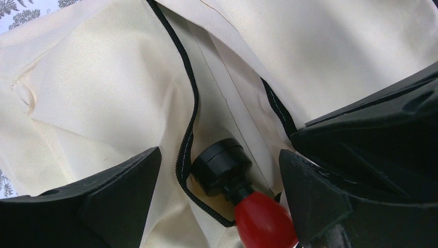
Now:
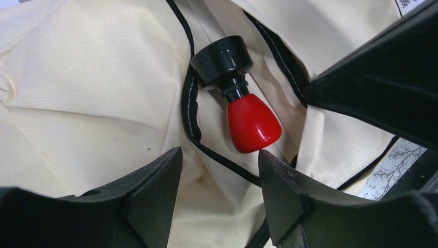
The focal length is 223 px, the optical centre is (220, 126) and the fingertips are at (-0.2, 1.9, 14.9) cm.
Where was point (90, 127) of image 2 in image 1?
[86, 144]
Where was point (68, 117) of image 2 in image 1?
[70, 134]
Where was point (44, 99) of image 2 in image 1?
[54, 115]
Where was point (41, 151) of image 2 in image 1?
[57, 156]
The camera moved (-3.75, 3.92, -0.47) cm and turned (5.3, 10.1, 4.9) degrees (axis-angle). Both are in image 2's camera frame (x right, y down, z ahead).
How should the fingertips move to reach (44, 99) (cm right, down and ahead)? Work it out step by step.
In image 1: (54, 115)
Lens distortion: small
With the camera's turn undone = (54, 115) rotated by (-5.3, -10.1, -4.9) degrees = (-17, 154)
Shift in x = -17 − 44 = -61 px
Pixels from centre = -17 − 220 = -237 px
Depth = (focal length × move right − pixels from centre × move ahead) ÷ shift = (223 × (-3.75) − (-237) × (-0.47)) ÷ (-61) = (-836.25 − 111.39) ÷ (-61) = -947.64 ÷ (-61) = 15.5 cm
Right of the camera ≈ -12.4 cm
Down from the camera ≈ -1.9 cm
From the fingertips = (right, down, depth) − fingertips = (-12.4, -1.9, 15.5) − (-0.2, 1.9, 14.9) = (-12.2, -3.8, 0.6) cm
Between the fingers? no
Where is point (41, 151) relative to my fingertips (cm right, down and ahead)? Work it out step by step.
In image 1: (57, 156)
Lens distortion: small
With the camera's turn undone = (57, 156) rotated by (-5.3, -10.1, -4.9) degrees = (-13, 203)
Shift in x = -13 − 41 = -54 px
Pixels from centre = -13 − 220 = -233 px
Depth = (focal length × move right − pixels from centre × move ahead) ÷ shift = (223 × (-3.75) − (-233) × (-0.47)) ÷ (-54) = (-836.25 − 109.51) ÷ (-54) = -945.76 ÷ (-54) = 17.5 cm
Right of the camera ≈ -14.2 cm
Down from the camera ≈ 2.0 cm
From the fingertips = (right, down, depth) − fingertips = (-14.2, 2.0, 17.5) − (-0.2, 1.9, 14.9) = (-14.0, 0.1, 2.6) cm
Between the fingers? no
